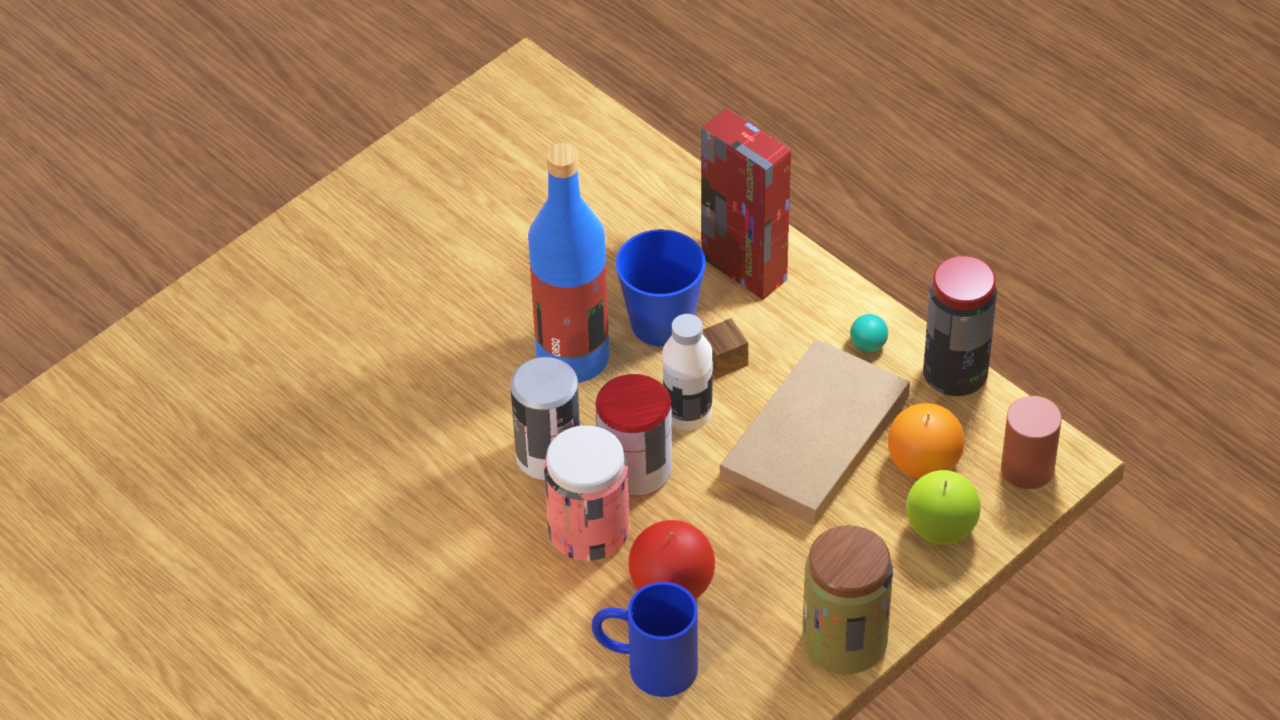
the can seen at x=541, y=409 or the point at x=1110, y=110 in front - The can seen at x=541, y=409.
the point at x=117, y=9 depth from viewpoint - 16ft.
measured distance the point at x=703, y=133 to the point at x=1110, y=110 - 5ft.
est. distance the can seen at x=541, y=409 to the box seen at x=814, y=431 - 1ft.
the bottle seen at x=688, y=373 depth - 10ft.
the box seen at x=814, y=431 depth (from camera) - 10ft.
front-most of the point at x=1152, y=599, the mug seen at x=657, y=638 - The mug seen at x=657, y=638.
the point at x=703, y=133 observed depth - 10ft.
